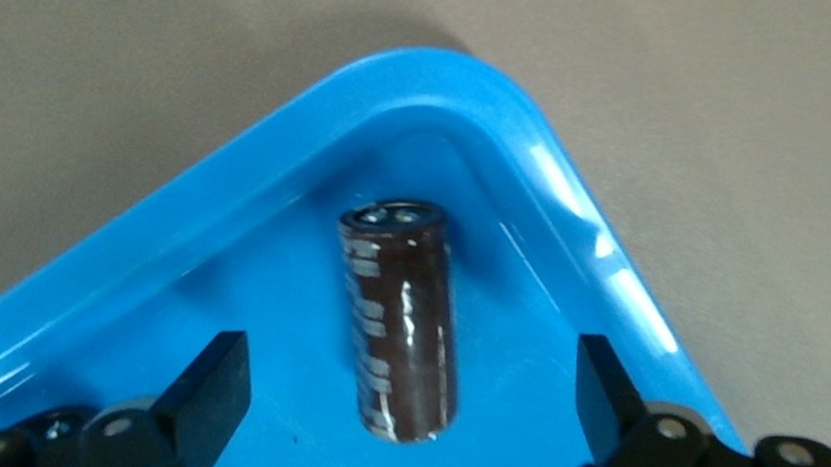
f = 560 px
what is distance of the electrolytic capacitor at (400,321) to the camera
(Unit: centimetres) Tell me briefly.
From the viewpoint of this photo, the electrolytic capacitor at (400,321) is 14.5 cm away.
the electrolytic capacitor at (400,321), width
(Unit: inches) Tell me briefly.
The true width of the electrolytic capacitor at (400,321) is 1.0 in.
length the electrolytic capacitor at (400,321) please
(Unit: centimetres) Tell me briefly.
Along its longest axis, the electrolytic capacitor at (400,321) measures 6.5 cm.
